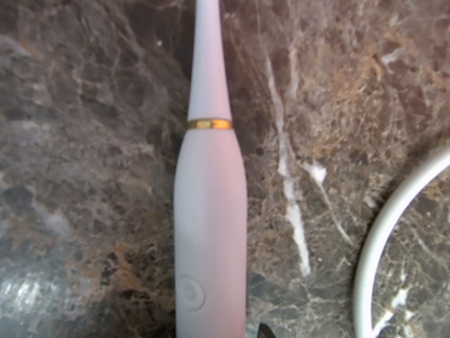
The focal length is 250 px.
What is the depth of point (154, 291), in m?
0.09
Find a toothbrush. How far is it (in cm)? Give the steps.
Location: (210, 177)
Endpoints: (174, 202), (246, 202)
Apparent span = 246 - 174 = 72 px
Physical span ~ 2.4 cm
Distance from the camera = focal length * physical span / apparent span = 250 * 2.4 / 72 = 8.3 cm
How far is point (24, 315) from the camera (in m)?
0.08
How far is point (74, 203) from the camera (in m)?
0.08
